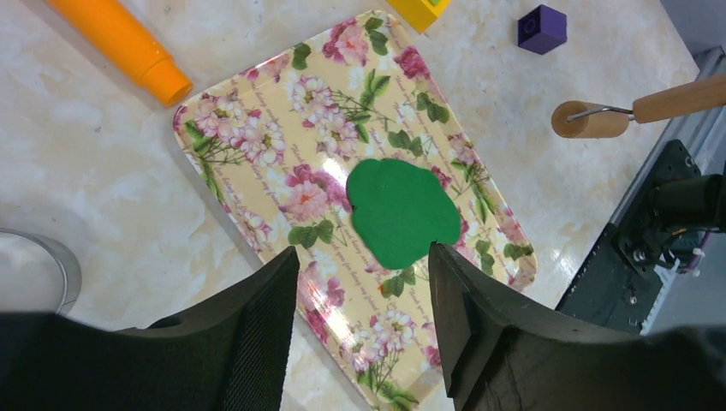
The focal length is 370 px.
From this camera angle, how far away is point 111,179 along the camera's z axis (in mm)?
245

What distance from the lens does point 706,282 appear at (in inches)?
19.64

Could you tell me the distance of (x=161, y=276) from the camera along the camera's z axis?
0.825 ft

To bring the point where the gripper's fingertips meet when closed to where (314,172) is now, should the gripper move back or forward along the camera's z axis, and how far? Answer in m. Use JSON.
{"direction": "forward", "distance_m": 0.149}

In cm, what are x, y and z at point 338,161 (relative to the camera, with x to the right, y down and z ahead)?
(-2.5, -3.6, 30.7)

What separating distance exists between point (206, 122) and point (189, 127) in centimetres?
1.3

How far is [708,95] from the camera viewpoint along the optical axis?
0.263 m

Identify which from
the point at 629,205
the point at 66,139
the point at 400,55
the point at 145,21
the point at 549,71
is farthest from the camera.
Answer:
the point at 629,205

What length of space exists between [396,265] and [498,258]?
0.380ft

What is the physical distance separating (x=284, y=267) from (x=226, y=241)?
0.565 ft

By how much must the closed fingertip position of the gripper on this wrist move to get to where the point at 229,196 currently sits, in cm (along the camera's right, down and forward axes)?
(-10.2, -2.6, 11.9)

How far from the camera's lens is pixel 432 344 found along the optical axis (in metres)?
0.327

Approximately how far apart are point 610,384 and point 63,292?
11.37 inches

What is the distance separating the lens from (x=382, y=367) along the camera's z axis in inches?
12.09

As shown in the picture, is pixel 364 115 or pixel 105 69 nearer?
pixel 105 69

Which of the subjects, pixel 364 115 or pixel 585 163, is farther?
pixel 585 163

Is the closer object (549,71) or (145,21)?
(145,21)

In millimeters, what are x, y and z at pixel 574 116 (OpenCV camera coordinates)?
(169, -73, 303)

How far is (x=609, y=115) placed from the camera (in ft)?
0.975

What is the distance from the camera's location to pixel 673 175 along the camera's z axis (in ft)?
1.595

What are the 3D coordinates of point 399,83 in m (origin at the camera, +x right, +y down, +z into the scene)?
(0.028, -0.112, 0.338)

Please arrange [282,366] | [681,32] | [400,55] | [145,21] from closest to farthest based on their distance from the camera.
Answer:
[282,366], [145,21], [400,55], [681,32]

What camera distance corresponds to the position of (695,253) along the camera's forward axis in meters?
0.495

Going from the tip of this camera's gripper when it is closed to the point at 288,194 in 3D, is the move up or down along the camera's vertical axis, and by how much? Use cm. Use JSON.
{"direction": "up", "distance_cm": 2.8}

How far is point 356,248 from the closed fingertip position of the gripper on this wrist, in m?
0.158

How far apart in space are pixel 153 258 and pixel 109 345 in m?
0.241

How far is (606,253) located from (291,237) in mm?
370
